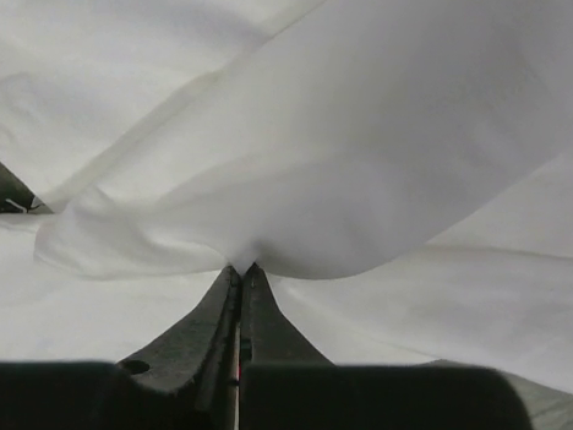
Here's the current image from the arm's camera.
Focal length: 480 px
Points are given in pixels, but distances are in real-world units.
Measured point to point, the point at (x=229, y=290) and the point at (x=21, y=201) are 4.1 inches apart.
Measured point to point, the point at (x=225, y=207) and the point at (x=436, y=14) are 3.2 inches apart.
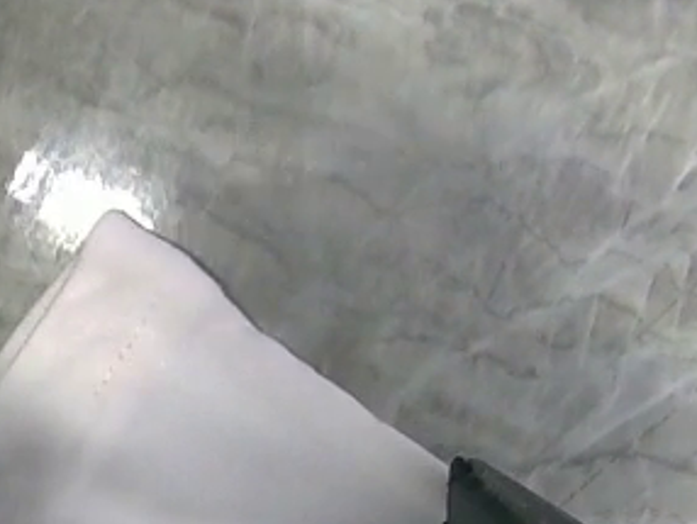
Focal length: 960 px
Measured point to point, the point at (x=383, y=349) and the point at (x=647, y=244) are 1.8 inches apart.
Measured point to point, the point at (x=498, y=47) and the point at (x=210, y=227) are 2.1 inches apart.
